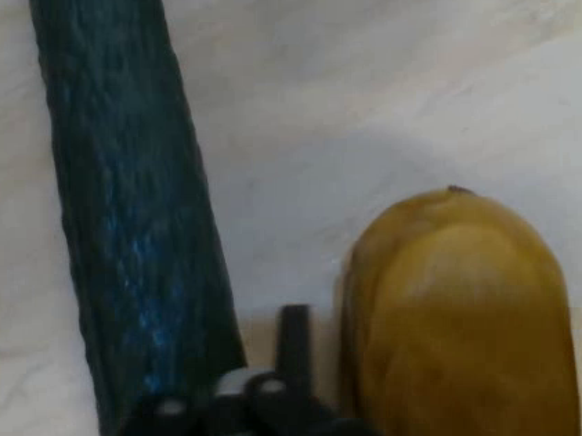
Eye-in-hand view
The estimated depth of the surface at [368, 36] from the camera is 24.5 centimetres.
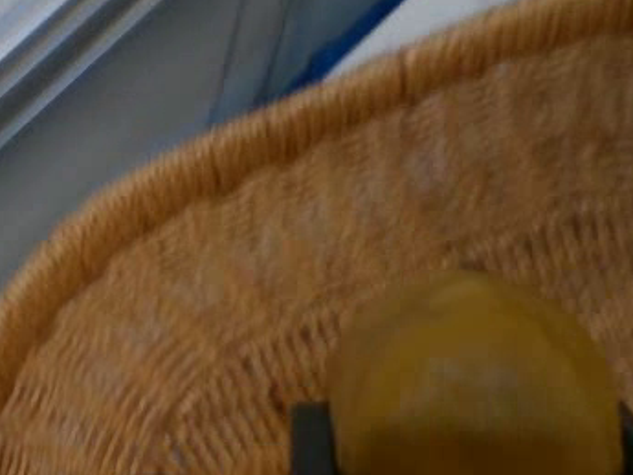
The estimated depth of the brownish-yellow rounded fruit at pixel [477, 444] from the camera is 15.0 centimetres.
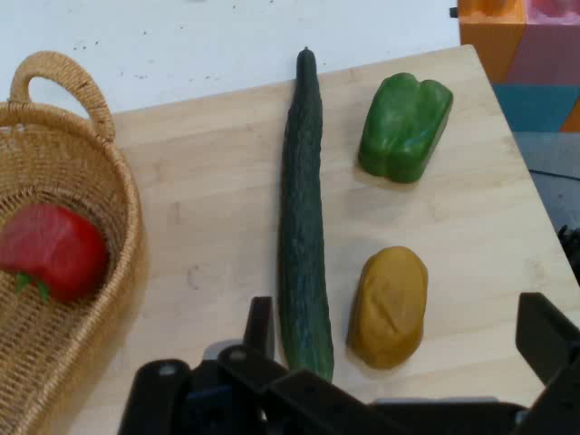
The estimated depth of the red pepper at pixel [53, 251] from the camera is 41.5 centimetres.
